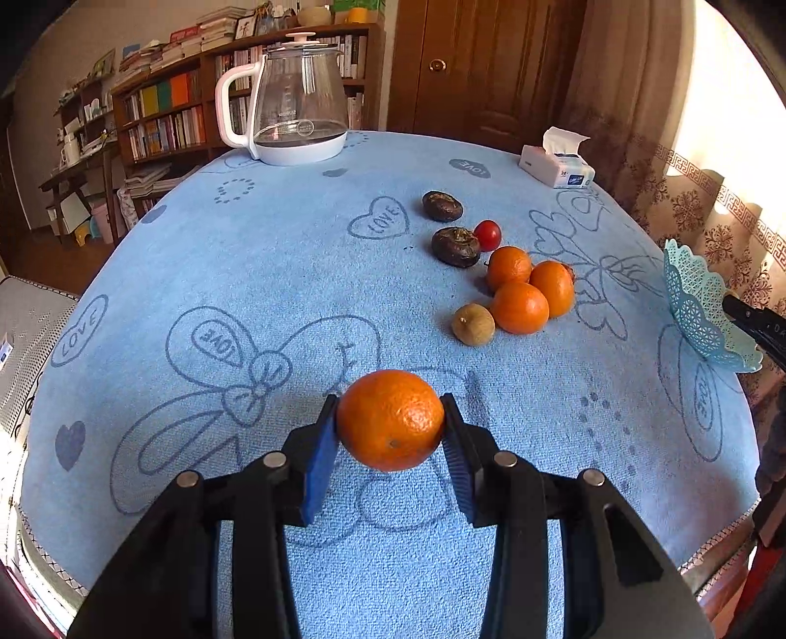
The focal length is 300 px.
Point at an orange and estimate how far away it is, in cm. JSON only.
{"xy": [388, 416], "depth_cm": 9.6}
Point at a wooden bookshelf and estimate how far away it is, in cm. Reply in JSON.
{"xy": [195, 154], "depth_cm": 123.6}
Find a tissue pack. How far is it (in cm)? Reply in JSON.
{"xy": [555, 162], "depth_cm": 39.1}
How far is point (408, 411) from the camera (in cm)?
9.7
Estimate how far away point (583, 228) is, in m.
0.33
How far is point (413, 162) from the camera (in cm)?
39.8
